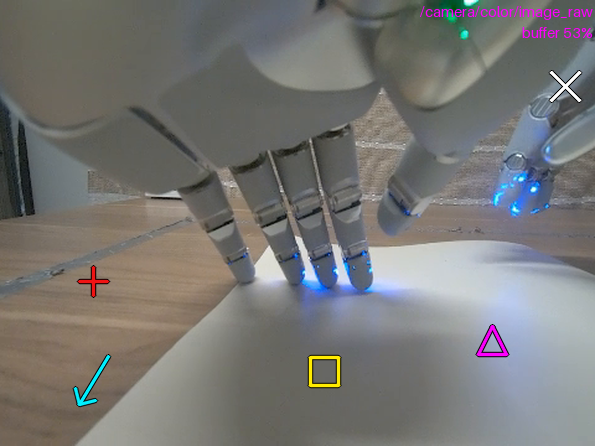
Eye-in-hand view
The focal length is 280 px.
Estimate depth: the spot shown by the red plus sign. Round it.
about 7 inches
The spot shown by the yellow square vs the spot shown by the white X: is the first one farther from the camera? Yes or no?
no
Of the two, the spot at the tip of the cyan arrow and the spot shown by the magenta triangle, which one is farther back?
the spot shown by the magenta triangle
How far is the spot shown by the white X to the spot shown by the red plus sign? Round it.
about 12 inches
